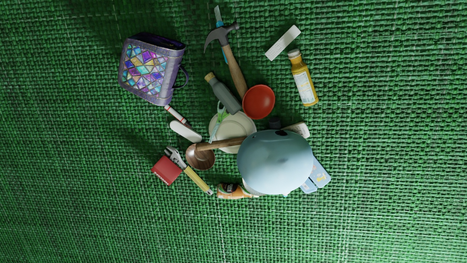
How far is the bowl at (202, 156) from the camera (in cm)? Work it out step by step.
Edge pixels: (185, 157), (215, 157)
Actual size across the line of sight ≈ 11.6 cm
Size in the image = 215 - 185 = 30 px
Focal length ≈ 330 px
Distance = focal length × actual size / size in the image = 330 × 11.6 / 30 = 127.6 cm
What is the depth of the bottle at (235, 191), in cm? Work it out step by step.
Edge pixels: (216, 194), (258, 196)
Actual size across the line of sight ≈ 16.7 cm
Size in the image = √((258 - 216)² + (196 - 194)²) = 42 px
Distance = focal length × actual size / size in the image = 330 × 16.7 / 42 = 131.2 cm
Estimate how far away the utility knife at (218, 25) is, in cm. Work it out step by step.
Edge pixels: (214, 7), (227, 63)
Actual size across the line of sight ≈ 18.8 cm
Size in the image = √((227 - 214)² + (63 - 7)²) = 57 px
Distance = focal length × actual size / size in the image = 330 × 18.8 / 57 = 108.8 cm
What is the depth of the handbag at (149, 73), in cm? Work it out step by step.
Edge pixels: (152, 34), (152, 103)
Actual size across the line of sight ≈ 23.6 cm
Size in the image = 103 - 34 = 69 px
Distance = focal length × actual size / size in the image = 330 × 23.6 / 69 = 112.9 cm
